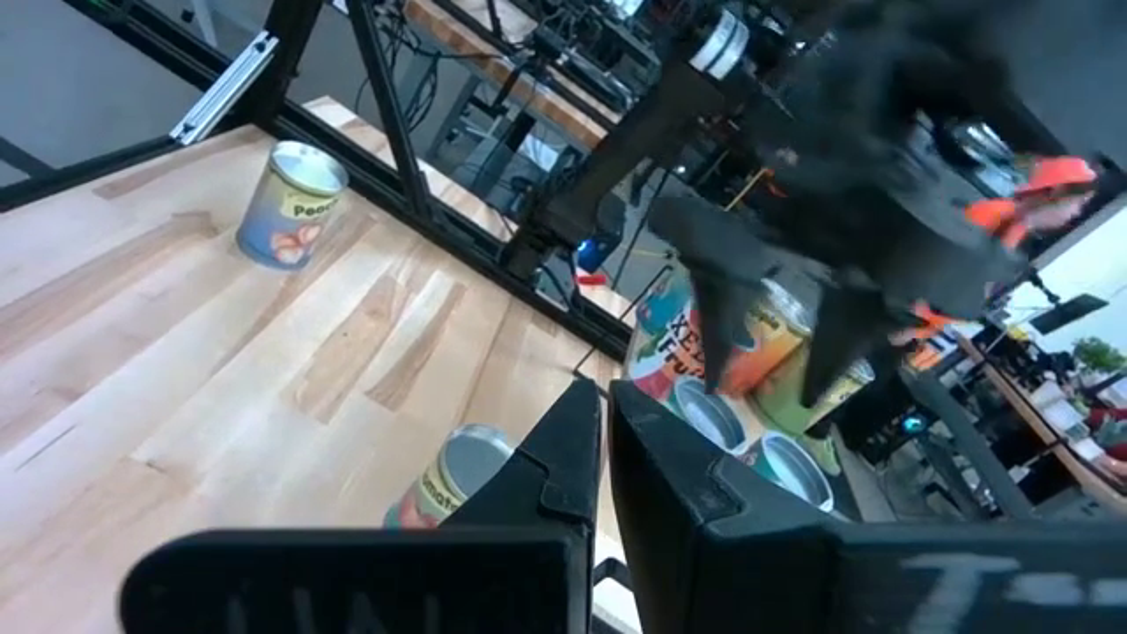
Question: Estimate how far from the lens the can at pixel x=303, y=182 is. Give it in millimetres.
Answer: Around 485 millimetres.

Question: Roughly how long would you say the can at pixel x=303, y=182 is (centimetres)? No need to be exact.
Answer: I'd put the can at pixel x=303, y=182 at 12 centimetres.

